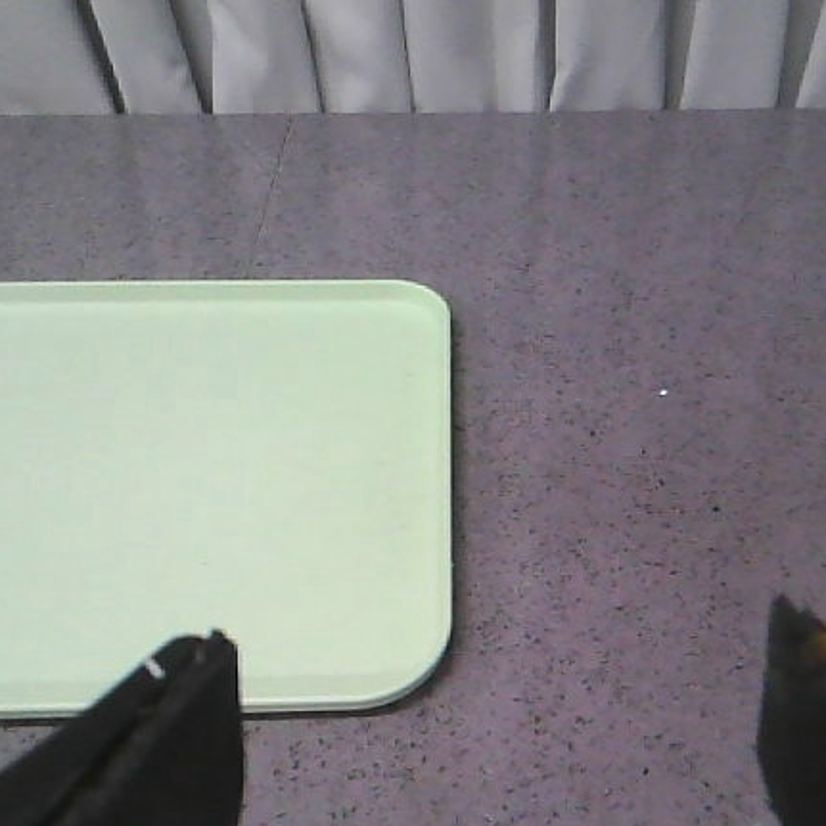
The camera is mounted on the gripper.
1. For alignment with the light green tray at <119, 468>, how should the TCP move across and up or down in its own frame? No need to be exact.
17 cm left / 9 cm down
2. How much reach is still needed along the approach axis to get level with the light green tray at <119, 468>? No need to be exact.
Around 30 cm
